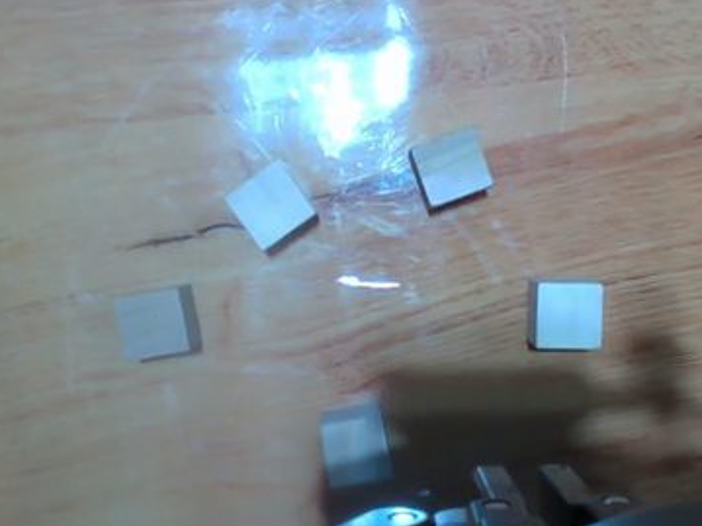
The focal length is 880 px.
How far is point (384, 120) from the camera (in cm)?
42.0
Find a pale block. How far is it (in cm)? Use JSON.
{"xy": [566, 300], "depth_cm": 39.9}
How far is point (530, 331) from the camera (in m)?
0.416
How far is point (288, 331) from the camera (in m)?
0.428
